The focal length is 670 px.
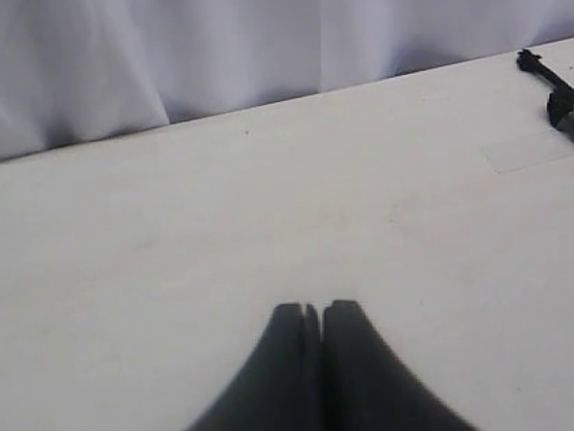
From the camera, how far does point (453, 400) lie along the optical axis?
0.379 m

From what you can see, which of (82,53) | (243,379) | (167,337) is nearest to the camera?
(243,379)

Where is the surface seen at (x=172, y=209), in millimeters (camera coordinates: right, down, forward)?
(-84, -5, 500)

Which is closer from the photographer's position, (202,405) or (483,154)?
(202,405)

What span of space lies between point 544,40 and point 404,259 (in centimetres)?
28.2

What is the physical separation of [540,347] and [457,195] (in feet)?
0.421

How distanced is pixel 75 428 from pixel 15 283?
0.410 feet

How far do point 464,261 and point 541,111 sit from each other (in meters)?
0.169

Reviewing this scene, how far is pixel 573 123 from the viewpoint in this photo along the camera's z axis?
50.2cm

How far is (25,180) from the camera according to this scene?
53.7 centimetres

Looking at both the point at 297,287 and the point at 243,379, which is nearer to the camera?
the point at 243,379

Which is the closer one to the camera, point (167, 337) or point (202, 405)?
point (202, 405)

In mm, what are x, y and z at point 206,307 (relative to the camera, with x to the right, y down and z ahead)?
(-52, 60, 439)

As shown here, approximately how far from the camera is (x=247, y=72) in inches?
21.59

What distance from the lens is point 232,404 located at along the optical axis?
0.271 ft

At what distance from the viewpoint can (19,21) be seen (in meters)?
0.459

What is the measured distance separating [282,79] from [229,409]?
1.635 ft

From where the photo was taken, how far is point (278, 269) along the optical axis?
452 millimetres

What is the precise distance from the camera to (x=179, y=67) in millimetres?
530

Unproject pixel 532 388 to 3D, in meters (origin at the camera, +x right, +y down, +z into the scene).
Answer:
(0.139, 0.097, 0.378)

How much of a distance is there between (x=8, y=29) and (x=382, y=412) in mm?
456

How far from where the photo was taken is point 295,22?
1.714 feet

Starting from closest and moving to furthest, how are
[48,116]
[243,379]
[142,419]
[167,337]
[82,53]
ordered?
[243,379]
[142,419]
[167,337]
[82,53]
[48,116]
